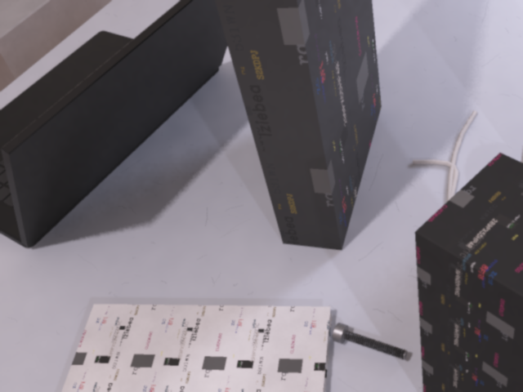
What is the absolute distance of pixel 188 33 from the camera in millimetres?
633

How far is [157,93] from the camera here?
2.211 feet

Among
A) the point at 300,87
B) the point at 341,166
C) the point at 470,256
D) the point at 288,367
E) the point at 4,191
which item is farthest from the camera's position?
the point at 4,191

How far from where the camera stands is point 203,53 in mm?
716

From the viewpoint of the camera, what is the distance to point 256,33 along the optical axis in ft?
1.423

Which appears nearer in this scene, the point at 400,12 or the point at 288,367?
the point at 288,367

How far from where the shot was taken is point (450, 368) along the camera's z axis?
1.336ft

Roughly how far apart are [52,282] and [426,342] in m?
0.369

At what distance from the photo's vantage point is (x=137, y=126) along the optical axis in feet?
2.273

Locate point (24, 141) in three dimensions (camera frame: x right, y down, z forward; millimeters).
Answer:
(-176, -40, 491)

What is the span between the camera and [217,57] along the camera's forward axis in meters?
0.771

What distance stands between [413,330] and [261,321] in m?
0.121

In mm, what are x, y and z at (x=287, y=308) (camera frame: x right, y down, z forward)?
(21, 92, 539)

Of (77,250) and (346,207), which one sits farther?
(77,250)

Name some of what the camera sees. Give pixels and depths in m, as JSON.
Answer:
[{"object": "bolt", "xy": [363, 340], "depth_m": 0.506}]

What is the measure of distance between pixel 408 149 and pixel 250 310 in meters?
0.235

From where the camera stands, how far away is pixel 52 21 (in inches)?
64.93

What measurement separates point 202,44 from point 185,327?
11.98 inches
